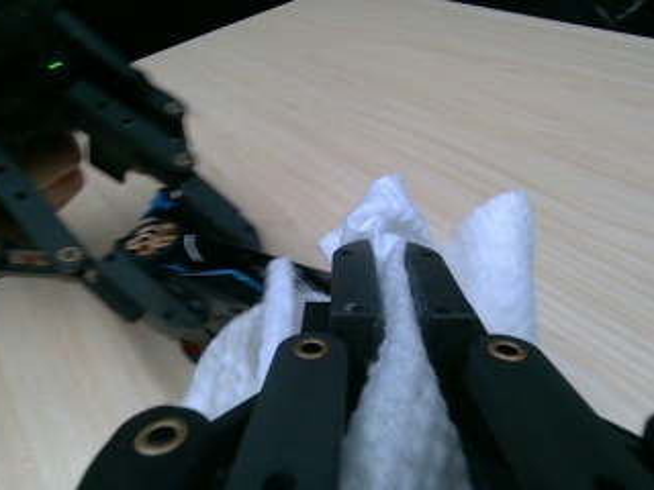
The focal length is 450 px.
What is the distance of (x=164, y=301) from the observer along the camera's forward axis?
0.152 meters

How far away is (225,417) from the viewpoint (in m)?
0.065

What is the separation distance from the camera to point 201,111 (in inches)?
14.45

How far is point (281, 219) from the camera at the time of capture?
255mm

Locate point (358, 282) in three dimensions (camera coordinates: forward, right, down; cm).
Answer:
(8.7, 0.6, 0.7)

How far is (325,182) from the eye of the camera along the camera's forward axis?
27.4 centimetres

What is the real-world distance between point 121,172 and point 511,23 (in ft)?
1.263

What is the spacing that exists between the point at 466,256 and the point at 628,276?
0.384ft

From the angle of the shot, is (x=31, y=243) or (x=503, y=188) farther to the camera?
(x=503, y=188)

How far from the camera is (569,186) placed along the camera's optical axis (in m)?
0.241

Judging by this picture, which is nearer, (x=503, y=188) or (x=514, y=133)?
(x=503, y=188)

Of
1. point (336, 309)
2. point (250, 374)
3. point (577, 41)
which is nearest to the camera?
point (336, 309)

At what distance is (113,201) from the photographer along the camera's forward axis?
0.291 meters

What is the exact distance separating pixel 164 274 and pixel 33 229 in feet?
0.136

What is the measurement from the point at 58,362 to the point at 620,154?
318mm

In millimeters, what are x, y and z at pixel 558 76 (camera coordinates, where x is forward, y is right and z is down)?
(329, 175, -127)

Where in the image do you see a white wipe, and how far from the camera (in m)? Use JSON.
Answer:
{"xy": [489, 254], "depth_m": 0.119}

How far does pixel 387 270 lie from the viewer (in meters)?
0.106
